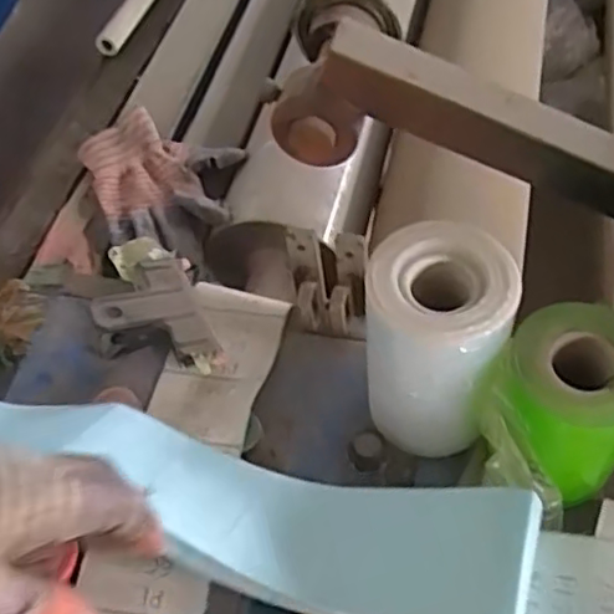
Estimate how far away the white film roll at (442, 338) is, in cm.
40.2
